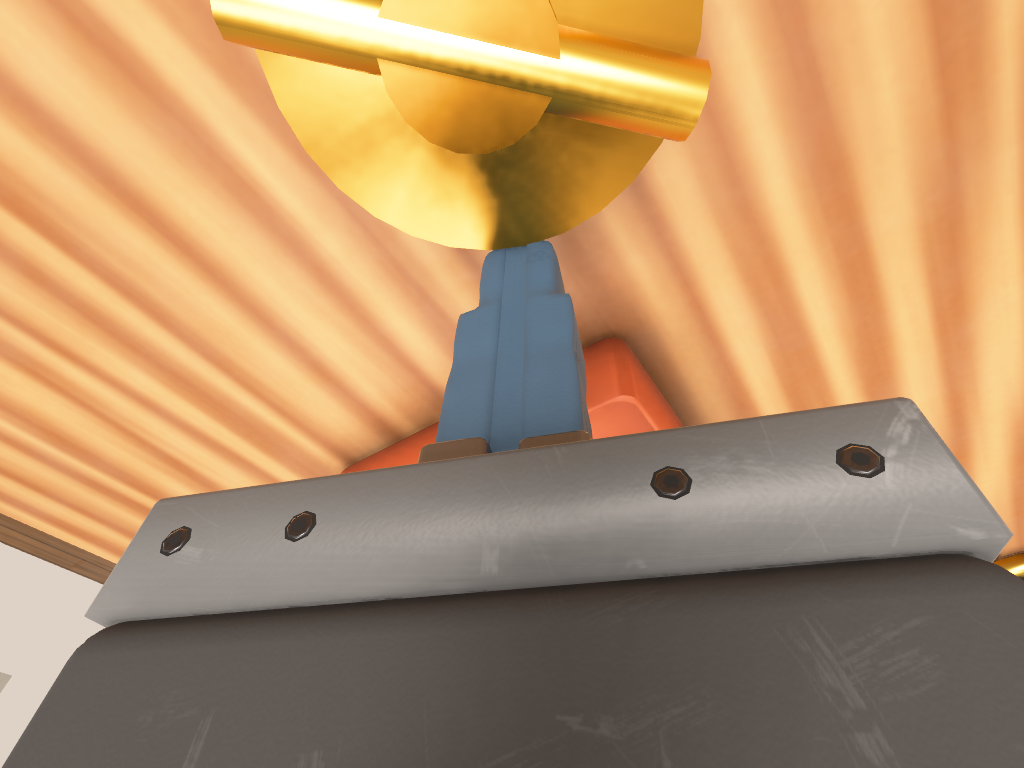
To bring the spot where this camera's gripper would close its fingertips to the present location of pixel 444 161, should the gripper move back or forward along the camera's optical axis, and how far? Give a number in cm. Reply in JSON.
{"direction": "back", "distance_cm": 2.7}

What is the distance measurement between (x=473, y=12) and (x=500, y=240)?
0.054 meters

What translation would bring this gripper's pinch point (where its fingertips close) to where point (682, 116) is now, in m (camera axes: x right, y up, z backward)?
(0.031, 0.023, 0.045)

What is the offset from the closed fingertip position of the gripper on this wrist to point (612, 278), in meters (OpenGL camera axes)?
(0.046, 0.020, -0.103)

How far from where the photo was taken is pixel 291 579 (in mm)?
66

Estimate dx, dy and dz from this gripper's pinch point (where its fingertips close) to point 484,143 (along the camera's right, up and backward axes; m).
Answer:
(-0.010, 0.019, 0.040)

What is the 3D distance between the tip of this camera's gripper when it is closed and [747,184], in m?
0.132

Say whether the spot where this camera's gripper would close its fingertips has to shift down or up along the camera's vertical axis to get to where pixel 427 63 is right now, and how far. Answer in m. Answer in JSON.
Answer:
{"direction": "up", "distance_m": 0.030}

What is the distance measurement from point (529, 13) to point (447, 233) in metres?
0.056

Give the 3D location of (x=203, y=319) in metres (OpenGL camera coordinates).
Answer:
(-0.166, 0.035, -0.278)

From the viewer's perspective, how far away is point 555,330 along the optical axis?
0.110 meters

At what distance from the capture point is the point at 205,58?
0.642 feet

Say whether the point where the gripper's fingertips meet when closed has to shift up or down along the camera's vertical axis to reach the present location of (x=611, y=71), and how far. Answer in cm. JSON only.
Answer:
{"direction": "up", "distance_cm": 2.9}

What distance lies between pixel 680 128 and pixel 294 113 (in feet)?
0.288

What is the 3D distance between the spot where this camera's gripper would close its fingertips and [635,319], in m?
0.133

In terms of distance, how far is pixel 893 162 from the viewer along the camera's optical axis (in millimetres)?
214

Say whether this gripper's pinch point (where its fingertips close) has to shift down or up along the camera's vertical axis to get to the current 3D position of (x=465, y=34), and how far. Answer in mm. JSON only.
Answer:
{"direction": "up", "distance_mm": 34}

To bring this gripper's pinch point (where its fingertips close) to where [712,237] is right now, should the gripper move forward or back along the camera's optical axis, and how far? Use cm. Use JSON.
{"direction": "forward", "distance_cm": 8.7}

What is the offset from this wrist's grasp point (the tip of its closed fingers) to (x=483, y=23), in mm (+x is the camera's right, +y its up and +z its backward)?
(-9, 35, 55)

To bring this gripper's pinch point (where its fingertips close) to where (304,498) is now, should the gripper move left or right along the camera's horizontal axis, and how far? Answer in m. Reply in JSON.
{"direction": "left", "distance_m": 0.034}
